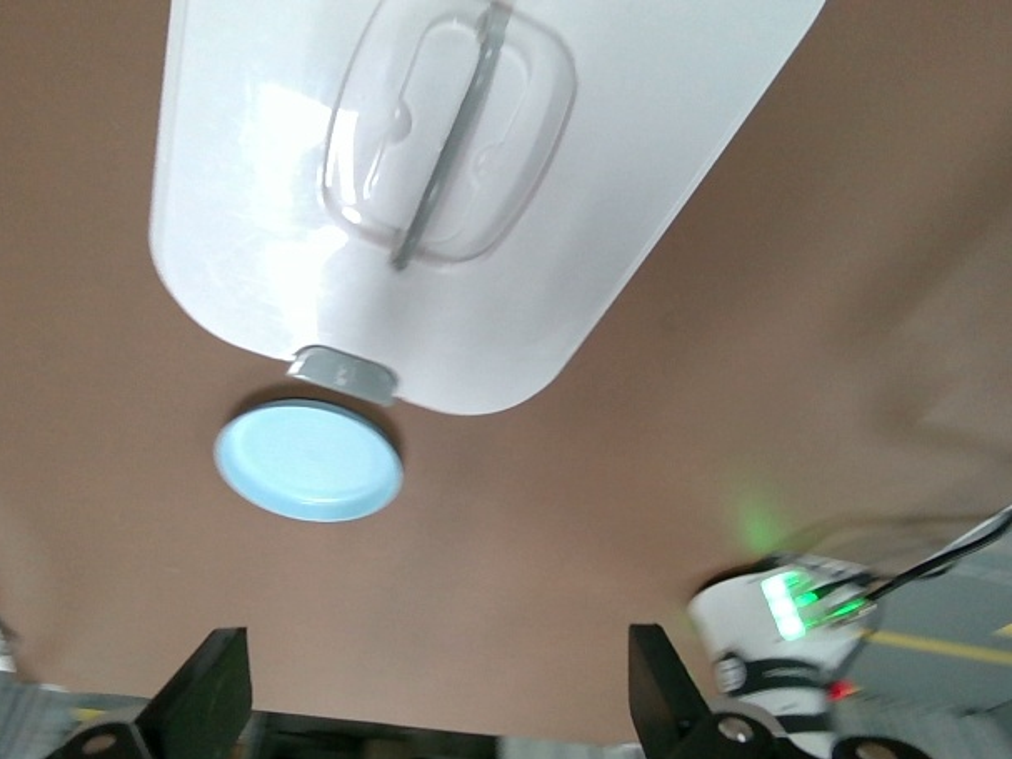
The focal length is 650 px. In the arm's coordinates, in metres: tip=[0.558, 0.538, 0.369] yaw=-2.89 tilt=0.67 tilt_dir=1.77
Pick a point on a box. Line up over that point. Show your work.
Box: pixel (445, 169)
Spot straight below the gripper: (470, 213)
Gap right in the picture ≈ -0.011 m
Gap up in the picture ≈ 0.023 m
Picture right, in the arm's axes = (cos(yaw), sin(yaw)) = (cos(-2.89), sin(-2.89)) = (-0.969, -0.249)
Picture up, in the arm's axes = (-sin(yaw), cos(yaw)) = (0.249, -0.969)
Move = gap right × picture right + gap up × picture up = -0.011 × (-0.969, -0.249) + 0.023 × (0.249, -0.969) = (0.016, -0.020) m
Target = tip + move = (0.558, 0.538) + (0.016, -0.020) = (0.574, 0.518) m
Distance to move = √(0.016² + (-0.020)²) = 0.026 m
Lined up already (within 0.02 m)? 0.026 ≥ 0.02, so no
